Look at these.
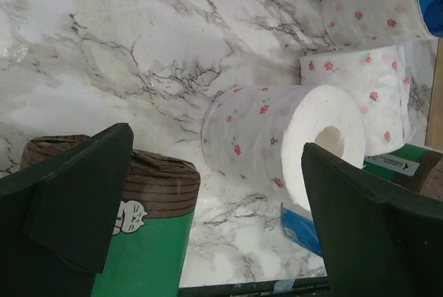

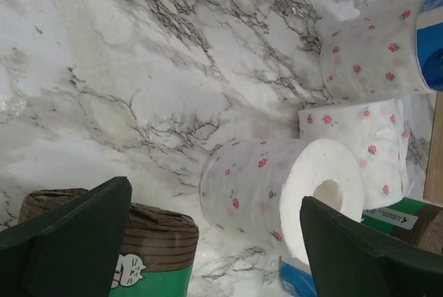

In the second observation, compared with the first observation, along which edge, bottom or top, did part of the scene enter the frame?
top
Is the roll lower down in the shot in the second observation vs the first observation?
yes
